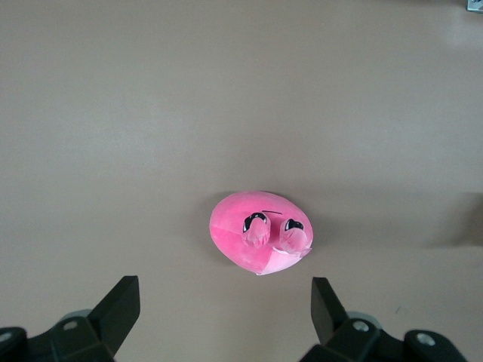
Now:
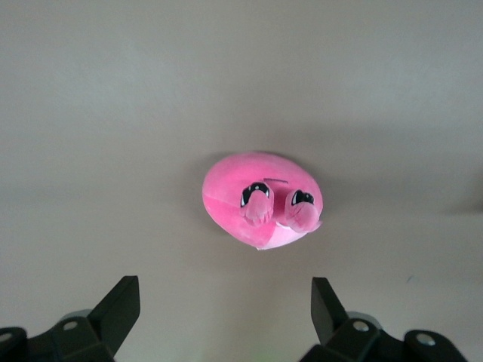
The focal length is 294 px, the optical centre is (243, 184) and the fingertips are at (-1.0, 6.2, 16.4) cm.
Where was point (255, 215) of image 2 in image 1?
[255, 237]
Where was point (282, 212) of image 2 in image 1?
[277, 238]
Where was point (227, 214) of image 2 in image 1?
[231, 241]
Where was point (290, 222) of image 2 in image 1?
[284, 245]
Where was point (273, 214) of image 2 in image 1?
[270, 238]
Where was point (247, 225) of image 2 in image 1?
[248, 248]
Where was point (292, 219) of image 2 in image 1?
[285, 242]
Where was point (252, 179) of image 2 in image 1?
[252, 211]
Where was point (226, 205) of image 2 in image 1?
[230, 233]
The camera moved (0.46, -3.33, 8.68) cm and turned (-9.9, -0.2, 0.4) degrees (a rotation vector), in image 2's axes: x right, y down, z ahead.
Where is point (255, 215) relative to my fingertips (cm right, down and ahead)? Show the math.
In image 1: (255, 237)
Lens distortion: small
Without the rotation = (255, 237) rotated by (9.9, 0.2, -0.4) degrees = (256, 186)
Parallax in y = 186 − 215 = -29 px
Pixels from centre = 186 − 184 = 2 px
Depth = (focal length × move down − pixels from centre × move ahead) ÷ parallax = (294 × (-3.33) − 2 × 8.68) ÷ (-29) = (-979.02 − 17.36) ÷ (-29) = -996.38 ÷ (-29) = 34.4 cm
Right of the camera = (x − centre x) × depth ÷ focal length = (255 − 243) × 34.4 ÷ 294 = 1.4 cm
Down from the camera = (y − centre y) × depth ÷ focal length = (215 − 184) × 34.4 ÷ 294 = 3.6 cm
From the fingertips = (right, down, depth) − fingertips = (1.4, 3.6, 34.4) − (-1.0, 6.2, 16.4) = (2.4, -2.6, 18.0) cm
Between the fingers? no
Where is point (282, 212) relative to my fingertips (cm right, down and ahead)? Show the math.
In image 1: (277, 238)
Lens distortion: small
Without the rotation = (277, 238) rotated by (9.9, 0.2, -0.4) degrees = (278, 186)
Parallax in y = 186 − 212 = -26 px
Pixels from centre = 186 − 184 = 2 px
Depth = (focal length × move down − pixels from centre × move ahead) ÷ parallax = (294 × (-3.33) − 2 × 8.68) ÷ (-26) = (-979.02 − 17.36) ÷ (-26) = -996.38 ÷ (-26) = 38.3 cm
Right of the camera = (x − centre x) × depth ÷ focal length = (282 − 243) × 38.3 ÷ 294 = 5.1 cm
Down from the camera = (y − centre y) × depth ÷ focal length = (212 − 184) × 38.3 ÷ 294 = 3.6 cm
From the fingertips = (right, down, depth) − fingertips = (5.1, 3.6, 38.3) − (-1.0, 6.2, 16.4) = (6.1, -2.6, 21.9) cm
Between the fingers? no
